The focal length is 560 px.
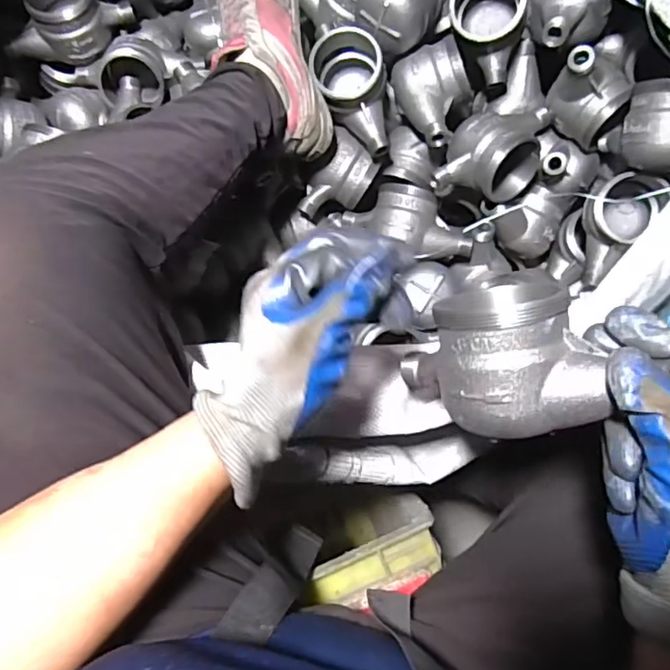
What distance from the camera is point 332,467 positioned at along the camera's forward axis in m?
0.427

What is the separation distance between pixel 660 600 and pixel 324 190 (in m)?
0.527

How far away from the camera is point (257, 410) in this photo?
0.277 m

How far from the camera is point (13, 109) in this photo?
25.22 inches

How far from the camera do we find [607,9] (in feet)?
1.886

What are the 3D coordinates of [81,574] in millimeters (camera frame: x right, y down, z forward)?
(-120, 113, 263)

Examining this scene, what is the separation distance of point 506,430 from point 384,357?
160mm

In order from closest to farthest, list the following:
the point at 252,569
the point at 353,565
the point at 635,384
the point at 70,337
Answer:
the point at 635,384 < the point at 70,337 < the point at 252,569 < the point at 353,565

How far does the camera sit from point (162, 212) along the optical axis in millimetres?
385

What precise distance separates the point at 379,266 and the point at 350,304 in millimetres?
24

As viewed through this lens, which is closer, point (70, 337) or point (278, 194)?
point (70, 337)

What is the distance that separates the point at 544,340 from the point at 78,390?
0.248 m

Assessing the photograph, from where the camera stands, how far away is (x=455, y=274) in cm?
69.3

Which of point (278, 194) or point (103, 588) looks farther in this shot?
point (278, 194)

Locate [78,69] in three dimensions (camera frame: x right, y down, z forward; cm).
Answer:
(-31.4, -32.4, 68.0)

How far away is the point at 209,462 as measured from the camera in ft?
0.936

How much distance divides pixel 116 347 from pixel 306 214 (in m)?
0.408

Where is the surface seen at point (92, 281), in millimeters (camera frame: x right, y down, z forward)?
(-135, -30, 310)

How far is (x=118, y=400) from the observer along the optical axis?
0.310 metres

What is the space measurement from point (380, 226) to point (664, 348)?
0.426 meters

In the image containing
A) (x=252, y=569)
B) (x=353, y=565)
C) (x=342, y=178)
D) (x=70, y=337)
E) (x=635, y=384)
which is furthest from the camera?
(x=342, y=178)

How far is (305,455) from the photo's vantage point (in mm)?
413

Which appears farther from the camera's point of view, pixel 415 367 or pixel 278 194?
pixel 278 194
